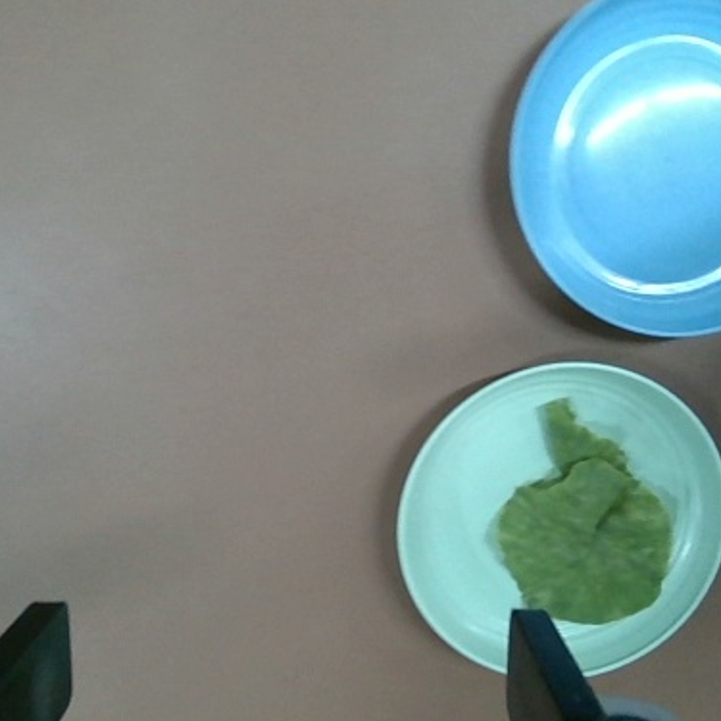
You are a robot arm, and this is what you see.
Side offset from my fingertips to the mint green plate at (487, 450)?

Estimate: 4.0 inches right.

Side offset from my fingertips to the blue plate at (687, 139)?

Estimate: 8.3 inches right.

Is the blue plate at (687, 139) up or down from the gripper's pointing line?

It's up.

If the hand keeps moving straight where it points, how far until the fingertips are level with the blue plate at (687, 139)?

Approximately 10.9 inches.

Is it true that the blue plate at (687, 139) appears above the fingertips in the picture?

Yep.

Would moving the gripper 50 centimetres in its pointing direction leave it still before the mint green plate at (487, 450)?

Nope

